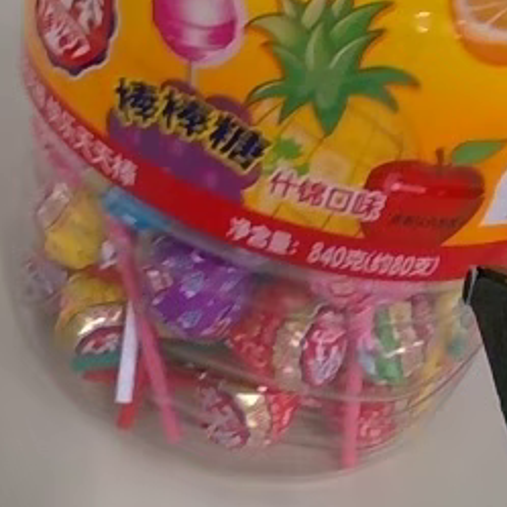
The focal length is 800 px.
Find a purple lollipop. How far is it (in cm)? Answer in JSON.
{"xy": [196, 288], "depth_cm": 15.2}
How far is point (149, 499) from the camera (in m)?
0.177
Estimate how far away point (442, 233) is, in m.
0.127
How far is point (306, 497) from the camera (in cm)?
18.3
